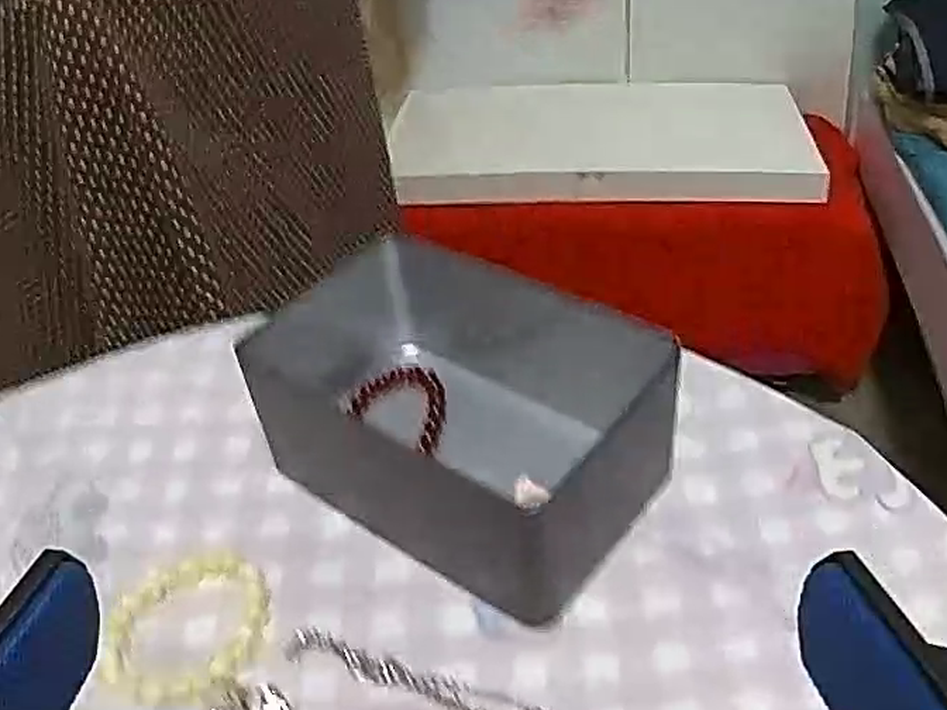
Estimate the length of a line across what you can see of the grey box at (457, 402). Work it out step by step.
Real span: about 11.3 cm
Opposite edges: (377, 534), (531, 281)
Span in the image = sqrt((531 - 377)^2 + (534 - 281)^2) = 296 px
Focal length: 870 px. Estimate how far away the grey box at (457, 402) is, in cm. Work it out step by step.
Depth = focal length * real span / span in the image = 870 * 11.3 / 296 = 33.2 cm
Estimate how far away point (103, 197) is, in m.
0.689
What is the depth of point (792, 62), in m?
1.298
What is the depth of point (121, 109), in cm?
65.6
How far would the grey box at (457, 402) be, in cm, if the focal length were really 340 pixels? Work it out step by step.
Depth = focal length * real span / span in the image = 340 * 11.3 / 296 = 13.0 cm
